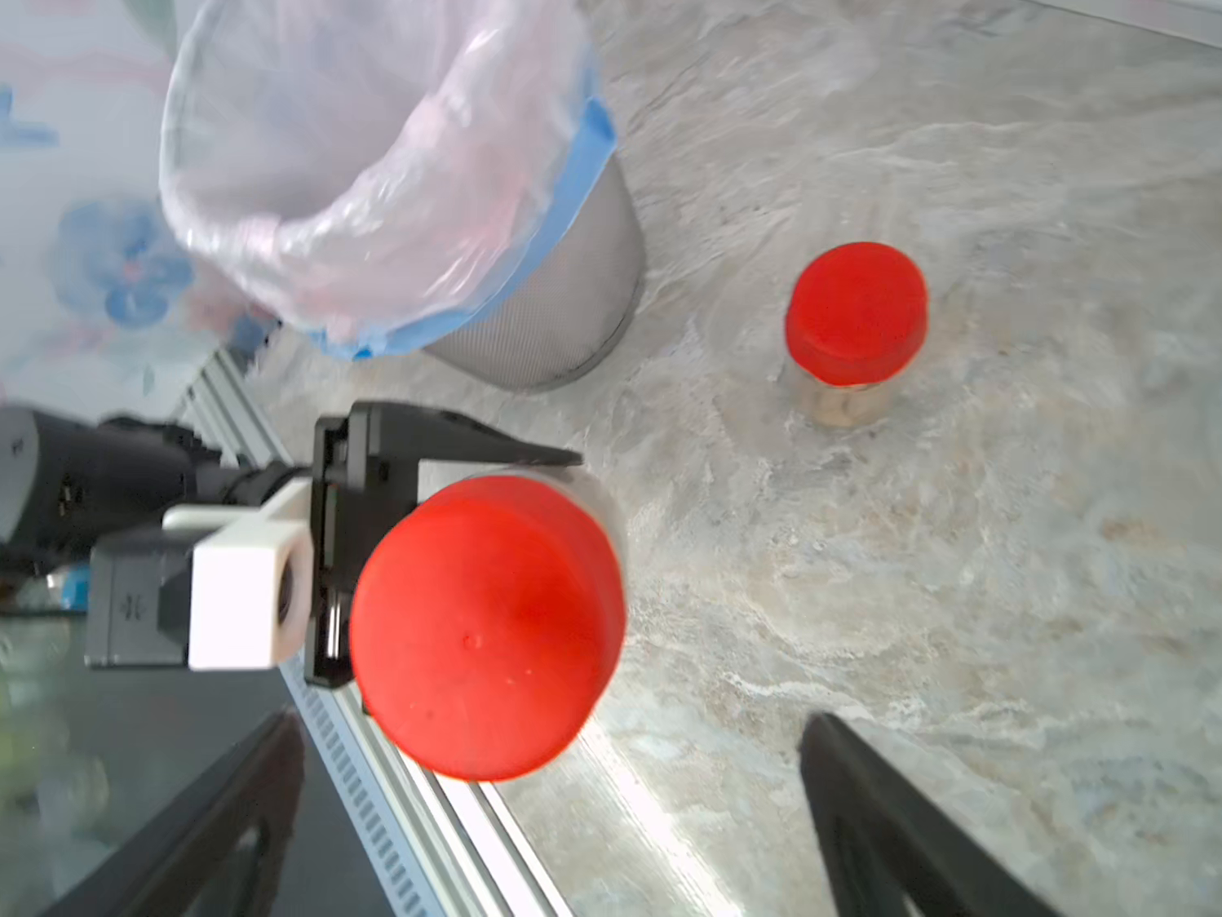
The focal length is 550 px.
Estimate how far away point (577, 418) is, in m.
0.494
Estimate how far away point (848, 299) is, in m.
0.297
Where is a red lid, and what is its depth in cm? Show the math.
Pixel: (487, 622)
Edge pixels: (374, 550), (596, 698)
Apparent size = sqrt((596 - 374)**2 + (698 - 550)**2) = 267 px
True size ~ 6.0 cm
Depth = focal length * true size / apparent size = 550 * 6.0 / 267 = 12.4 cm
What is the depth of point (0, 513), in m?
0.176
